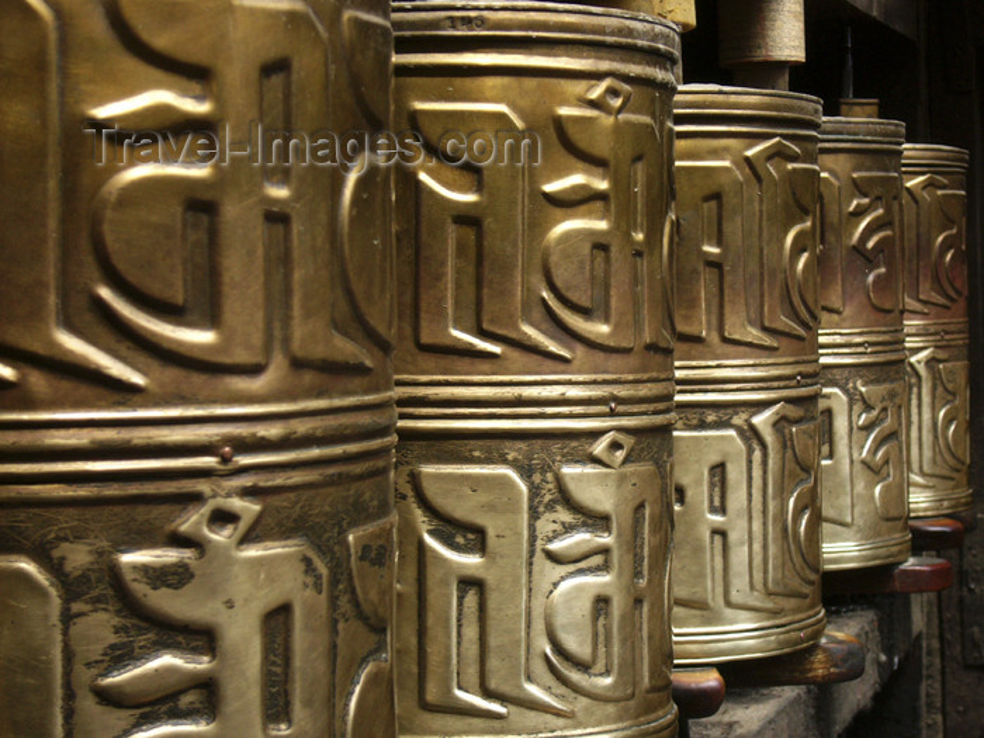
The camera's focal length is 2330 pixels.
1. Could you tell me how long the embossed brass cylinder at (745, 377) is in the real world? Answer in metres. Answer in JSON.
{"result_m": 0.43}
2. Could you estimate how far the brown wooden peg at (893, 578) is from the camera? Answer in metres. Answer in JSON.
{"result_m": 2.23}
